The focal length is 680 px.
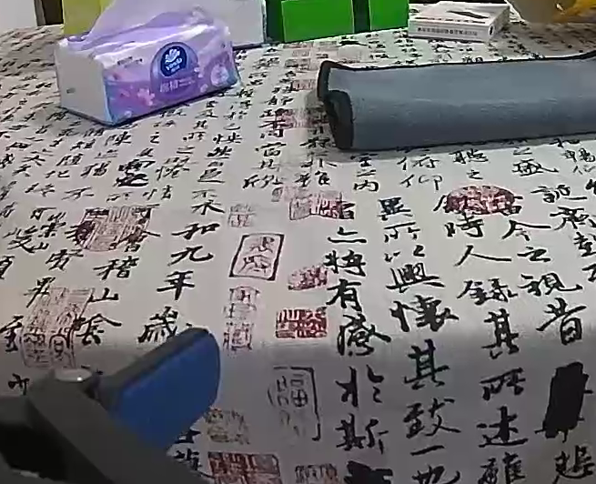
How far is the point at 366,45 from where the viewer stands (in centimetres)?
74.4

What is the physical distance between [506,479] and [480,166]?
20.2cm

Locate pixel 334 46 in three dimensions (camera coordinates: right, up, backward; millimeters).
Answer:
(37, 217, -739)

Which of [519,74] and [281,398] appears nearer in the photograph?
[281,398]

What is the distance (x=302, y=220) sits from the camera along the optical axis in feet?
1.221

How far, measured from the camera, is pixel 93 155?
0.493 m

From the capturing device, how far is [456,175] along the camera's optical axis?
1.353 feet

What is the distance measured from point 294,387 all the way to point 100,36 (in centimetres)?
36.8

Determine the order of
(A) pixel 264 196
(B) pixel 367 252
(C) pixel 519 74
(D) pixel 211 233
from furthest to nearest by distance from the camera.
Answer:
(C) pixel 519 74, (A) pixel 264 196, (D) pixel 211 233, (B) pixel 367 252

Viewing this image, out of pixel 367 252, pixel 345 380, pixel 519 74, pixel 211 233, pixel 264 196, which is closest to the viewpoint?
pixel 345 380

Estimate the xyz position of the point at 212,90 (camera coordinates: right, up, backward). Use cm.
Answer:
(-7.8, 13.2, -59.3)

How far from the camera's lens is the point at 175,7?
551mm

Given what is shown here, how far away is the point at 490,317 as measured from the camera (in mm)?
281

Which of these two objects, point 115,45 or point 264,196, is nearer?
point 264,196

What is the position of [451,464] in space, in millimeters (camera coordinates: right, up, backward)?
(69, -106, -304)

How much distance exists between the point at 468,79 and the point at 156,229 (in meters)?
0.269

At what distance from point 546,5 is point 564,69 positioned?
0.223m

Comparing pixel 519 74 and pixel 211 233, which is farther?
pixel 519 74

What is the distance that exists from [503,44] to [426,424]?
21.60 inches

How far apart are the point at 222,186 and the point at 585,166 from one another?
9.23 inches

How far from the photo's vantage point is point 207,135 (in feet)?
1.676

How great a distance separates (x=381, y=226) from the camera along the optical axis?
0.365 metres

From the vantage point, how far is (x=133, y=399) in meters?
0.112
